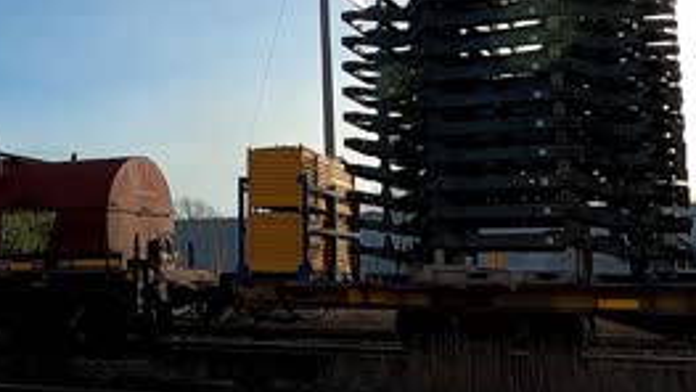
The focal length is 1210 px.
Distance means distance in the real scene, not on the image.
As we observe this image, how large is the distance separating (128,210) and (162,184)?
141 centimetres

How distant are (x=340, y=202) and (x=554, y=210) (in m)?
4.36

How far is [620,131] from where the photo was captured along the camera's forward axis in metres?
13.5

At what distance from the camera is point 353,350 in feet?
50.0

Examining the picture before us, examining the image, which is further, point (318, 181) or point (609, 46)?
point (318, 181)

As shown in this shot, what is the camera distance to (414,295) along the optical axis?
13.1 metres

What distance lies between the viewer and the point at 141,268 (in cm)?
1670

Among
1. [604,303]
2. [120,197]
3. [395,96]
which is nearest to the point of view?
[604,303]

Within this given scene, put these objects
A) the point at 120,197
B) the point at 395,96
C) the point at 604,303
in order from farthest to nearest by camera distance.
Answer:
the point at 120,197
the point at 395,96
the point at 604,303

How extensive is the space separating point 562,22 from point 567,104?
892 millimetres

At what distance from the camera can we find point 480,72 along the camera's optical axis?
534 inches

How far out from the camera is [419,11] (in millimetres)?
14121

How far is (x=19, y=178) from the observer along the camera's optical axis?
58.0 ft

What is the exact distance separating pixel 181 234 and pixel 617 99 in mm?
27241

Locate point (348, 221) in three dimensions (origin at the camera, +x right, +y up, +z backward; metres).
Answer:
(-0.02, -0.35, -16.98)

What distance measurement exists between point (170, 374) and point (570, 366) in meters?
5.04

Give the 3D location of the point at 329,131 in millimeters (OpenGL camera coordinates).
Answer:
(-474, 1603, -29860)

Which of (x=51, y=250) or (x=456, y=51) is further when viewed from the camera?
(x=51, y=250)

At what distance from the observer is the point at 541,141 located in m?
13.3

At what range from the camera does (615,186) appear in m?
13.6

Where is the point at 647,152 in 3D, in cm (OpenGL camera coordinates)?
(327, 49, -1376)

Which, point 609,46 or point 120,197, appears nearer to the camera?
point 609,46

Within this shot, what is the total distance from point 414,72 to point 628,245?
119 inches
